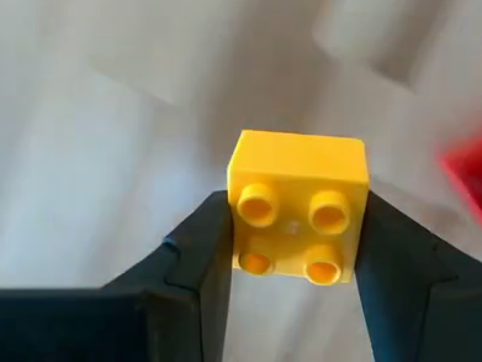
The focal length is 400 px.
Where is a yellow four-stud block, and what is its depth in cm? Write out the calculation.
Location: (298, 195)
Edge pixels: (290, 276), (301, 134)
Size in the image = sqrt((301 - 290)^2 + (276 - 134)^2) = 142 px
True size: about 3.4 cm
Depth = focal length * true size / size in the image = 400 * 3.4 / 142 = 9.6 cm
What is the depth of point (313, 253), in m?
0.091
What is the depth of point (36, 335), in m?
0.036
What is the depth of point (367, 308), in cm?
8.7
